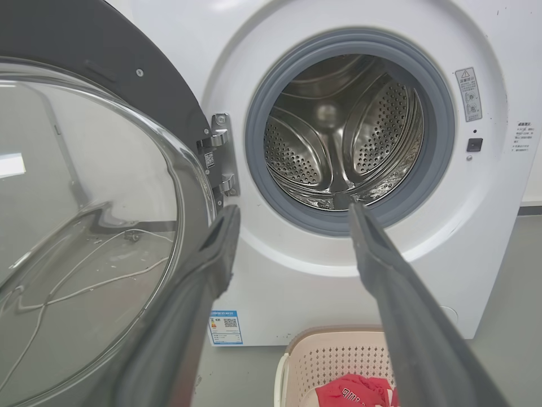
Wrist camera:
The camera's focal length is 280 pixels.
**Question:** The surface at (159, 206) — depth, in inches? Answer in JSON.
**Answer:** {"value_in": 13.2}

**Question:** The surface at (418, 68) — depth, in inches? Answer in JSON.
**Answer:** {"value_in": 14.7}

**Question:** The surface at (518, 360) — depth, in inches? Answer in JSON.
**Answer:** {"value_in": 21.6}

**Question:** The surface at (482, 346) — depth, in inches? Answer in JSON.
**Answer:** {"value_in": 23.2}

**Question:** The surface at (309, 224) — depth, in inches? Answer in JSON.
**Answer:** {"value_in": 20.2}

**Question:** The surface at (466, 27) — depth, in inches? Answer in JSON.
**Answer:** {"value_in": 13.3}

